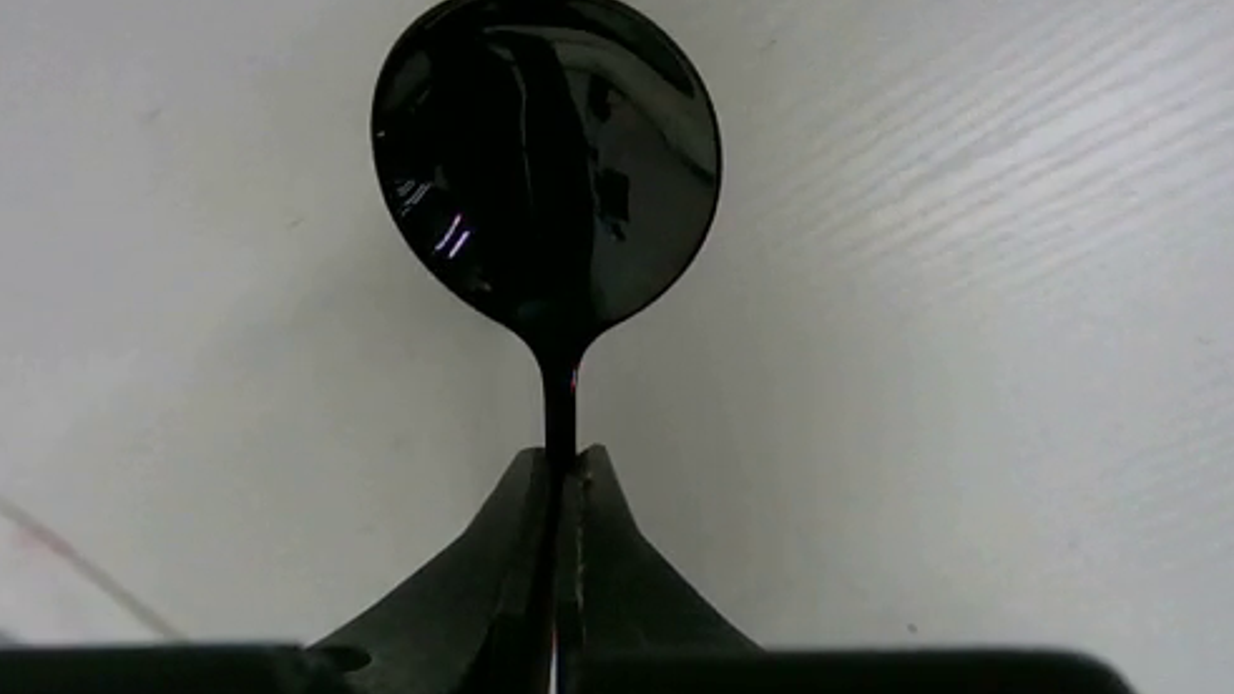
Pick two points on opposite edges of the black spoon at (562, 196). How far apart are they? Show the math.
Actual size ≈ 4.0 cm
Endpoints: (437, 278), (709, 102)
Apparent size = √((709 - 437)² + (278 - 102)²) = 324 px
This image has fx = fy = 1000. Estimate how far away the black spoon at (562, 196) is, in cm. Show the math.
Depth = focal length · actual size / apparent size = 1000 · 4.0 / 324 = 12.3 cm
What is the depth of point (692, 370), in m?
0.182
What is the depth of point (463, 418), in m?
0.190
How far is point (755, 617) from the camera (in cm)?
21.5
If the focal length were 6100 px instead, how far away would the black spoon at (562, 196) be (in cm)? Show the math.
Depth = focal length · actual size / apparent size = 6100 · 4.0 / 324 = 75.3 cm
